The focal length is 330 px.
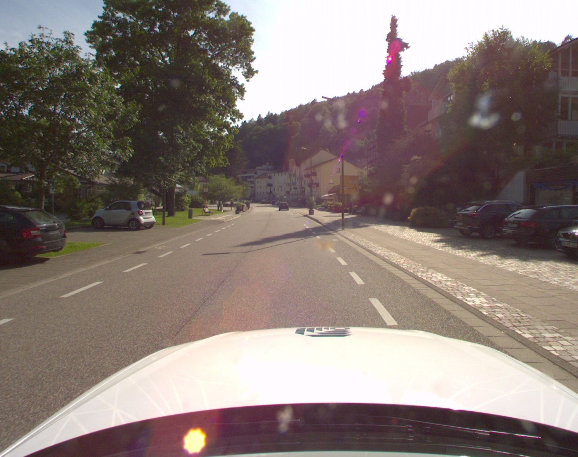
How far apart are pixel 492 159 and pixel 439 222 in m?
10.6

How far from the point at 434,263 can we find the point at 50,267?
31.2 feet

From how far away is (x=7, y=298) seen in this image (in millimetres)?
6276

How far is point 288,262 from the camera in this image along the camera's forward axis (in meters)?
8.70

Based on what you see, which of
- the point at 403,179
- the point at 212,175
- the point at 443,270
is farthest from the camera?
the point at 212,175

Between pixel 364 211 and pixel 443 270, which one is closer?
pixel 443 270

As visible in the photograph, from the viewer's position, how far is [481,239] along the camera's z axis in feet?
42.3

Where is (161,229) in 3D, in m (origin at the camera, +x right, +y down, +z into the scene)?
(-7.07, 0.00, 19.69)

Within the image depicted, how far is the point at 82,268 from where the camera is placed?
28.8 feet

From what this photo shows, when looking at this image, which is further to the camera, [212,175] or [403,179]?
[212,175]

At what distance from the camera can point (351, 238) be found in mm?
14068

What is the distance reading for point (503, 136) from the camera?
2152 centimetres

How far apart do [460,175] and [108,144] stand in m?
24.3

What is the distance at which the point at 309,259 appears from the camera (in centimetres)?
902

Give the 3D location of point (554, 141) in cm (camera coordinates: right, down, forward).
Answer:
(2004, -642, 2301)

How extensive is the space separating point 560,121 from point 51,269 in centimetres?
3028

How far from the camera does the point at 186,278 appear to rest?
7111mm

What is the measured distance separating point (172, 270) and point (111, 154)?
5590 mm

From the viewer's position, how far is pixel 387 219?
25.5 metres

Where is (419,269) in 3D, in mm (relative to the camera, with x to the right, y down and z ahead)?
(2936, 892, 7322)

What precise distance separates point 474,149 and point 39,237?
24.3 metres

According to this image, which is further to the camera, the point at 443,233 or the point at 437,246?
the point at 443,233

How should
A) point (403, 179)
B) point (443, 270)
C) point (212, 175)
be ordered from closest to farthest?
point (443, 270), point (403, 179), point (212, 175)
